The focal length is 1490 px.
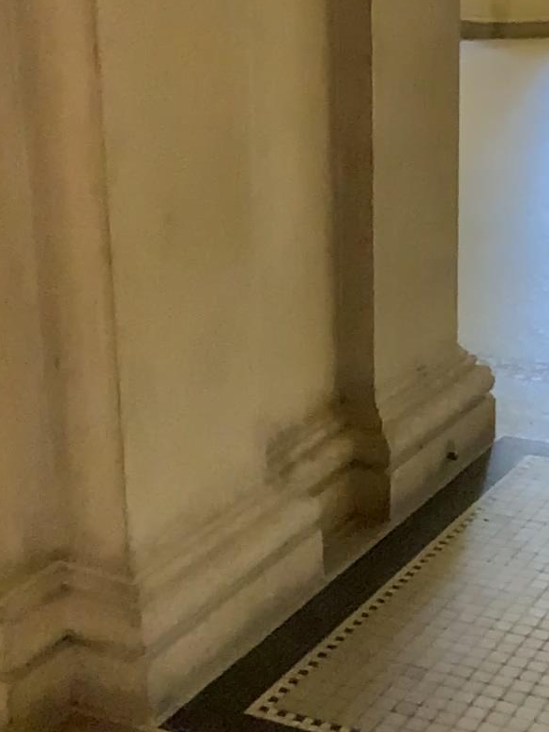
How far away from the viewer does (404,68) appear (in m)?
3.69

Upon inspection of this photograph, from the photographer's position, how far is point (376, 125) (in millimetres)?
3676

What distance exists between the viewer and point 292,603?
3.34 metres

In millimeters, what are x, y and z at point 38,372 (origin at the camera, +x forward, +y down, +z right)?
(2872, 10, -448)

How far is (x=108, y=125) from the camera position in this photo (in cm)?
275

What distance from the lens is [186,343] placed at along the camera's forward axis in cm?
305

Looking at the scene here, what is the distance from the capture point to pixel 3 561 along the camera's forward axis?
9.37ft

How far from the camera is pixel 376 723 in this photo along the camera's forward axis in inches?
113

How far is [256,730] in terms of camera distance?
2858mm

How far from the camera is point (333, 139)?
3.66m

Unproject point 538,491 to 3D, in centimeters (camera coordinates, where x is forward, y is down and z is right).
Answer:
(392, 33, 70)

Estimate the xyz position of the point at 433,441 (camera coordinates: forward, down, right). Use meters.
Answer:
(3.90, 0.20, 0.42)
